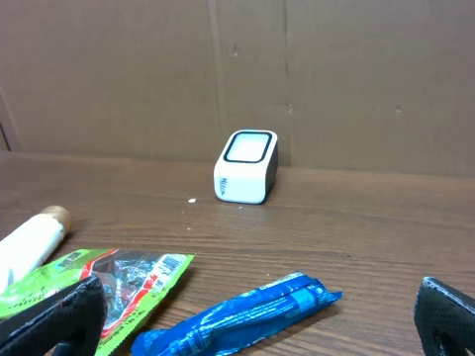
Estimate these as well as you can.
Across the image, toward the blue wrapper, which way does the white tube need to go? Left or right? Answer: right
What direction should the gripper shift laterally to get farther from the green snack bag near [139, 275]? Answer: right
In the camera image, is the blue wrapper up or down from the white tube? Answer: down
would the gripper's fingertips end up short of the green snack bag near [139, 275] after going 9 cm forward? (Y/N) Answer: Y
